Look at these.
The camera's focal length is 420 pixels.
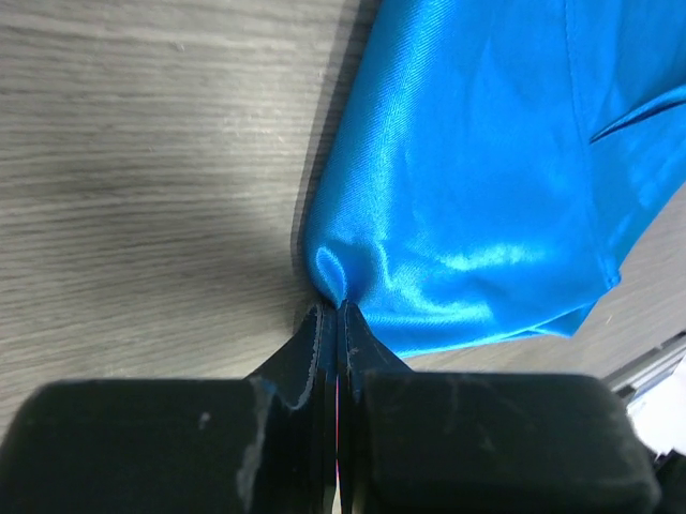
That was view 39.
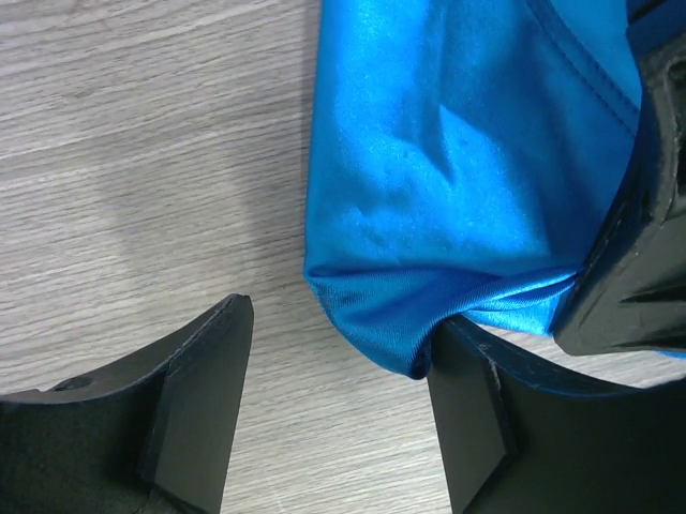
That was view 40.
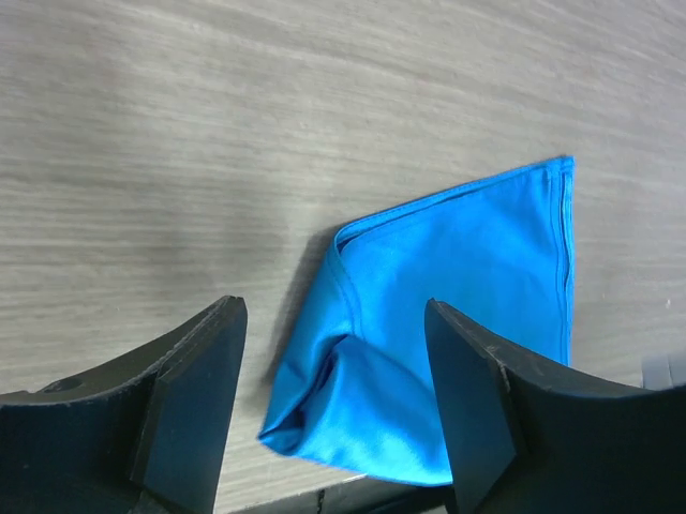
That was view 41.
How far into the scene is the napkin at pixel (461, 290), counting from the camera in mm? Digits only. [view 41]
252
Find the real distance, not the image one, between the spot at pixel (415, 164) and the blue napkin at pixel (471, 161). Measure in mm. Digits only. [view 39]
30
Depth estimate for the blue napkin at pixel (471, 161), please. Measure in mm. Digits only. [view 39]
158
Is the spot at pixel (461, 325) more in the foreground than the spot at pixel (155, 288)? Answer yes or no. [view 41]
yes
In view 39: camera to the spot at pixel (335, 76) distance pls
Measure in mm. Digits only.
114
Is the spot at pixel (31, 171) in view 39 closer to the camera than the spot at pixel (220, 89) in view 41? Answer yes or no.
yes
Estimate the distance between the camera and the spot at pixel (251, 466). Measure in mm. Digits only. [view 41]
211
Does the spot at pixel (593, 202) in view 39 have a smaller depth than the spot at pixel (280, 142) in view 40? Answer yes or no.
no
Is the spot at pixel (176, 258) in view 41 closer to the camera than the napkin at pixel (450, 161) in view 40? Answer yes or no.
no
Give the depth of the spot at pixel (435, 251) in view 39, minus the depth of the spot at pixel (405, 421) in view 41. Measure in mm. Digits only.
-50
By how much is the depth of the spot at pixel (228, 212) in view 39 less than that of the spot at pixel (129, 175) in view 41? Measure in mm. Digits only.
43
